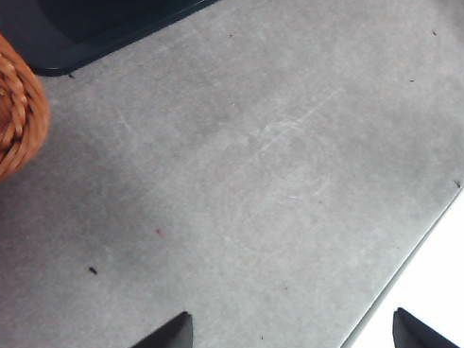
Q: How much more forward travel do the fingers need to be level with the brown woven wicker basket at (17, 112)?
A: The brown woven wicker basket at (17, 112): 9.4 cm.
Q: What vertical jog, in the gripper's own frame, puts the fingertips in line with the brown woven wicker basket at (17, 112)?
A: Shift 4.8 cm up.
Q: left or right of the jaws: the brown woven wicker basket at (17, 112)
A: Left, as far as I can tell.
